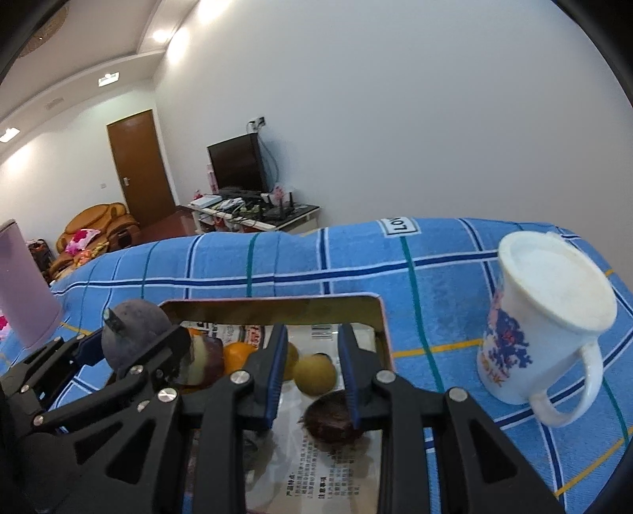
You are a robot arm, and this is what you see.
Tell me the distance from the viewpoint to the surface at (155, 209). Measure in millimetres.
Maybe 3691 millimetres.
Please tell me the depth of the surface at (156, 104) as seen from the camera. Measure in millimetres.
2913 millimetres from the camera.
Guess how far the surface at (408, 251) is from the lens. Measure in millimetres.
Roughly 208 millimetres from the viewpoint.
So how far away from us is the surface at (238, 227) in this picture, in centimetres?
Somewhere near 166.4 centimetres.
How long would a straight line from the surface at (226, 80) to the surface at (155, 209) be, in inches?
Approximately 121.3 inches.
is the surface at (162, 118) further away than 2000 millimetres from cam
Yep.
